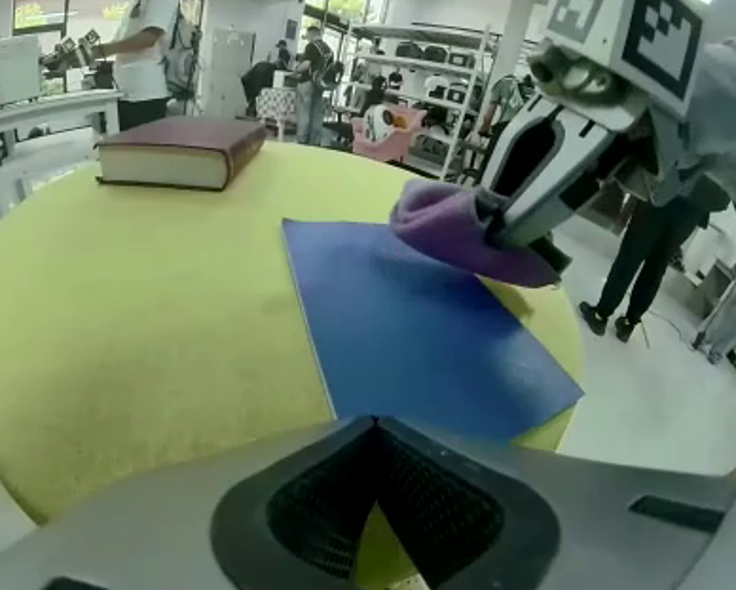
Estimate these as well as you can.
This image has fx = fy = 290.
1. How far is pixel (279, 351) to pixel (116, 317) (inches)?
3.9
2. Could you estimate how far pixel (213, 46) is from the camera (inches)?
131.4
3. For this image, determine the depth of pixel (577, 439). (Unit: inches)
43.6
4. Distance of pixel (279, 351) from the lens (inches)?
5.7
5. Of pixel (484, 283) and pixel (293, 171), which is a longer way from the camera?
pixel (293, 171)
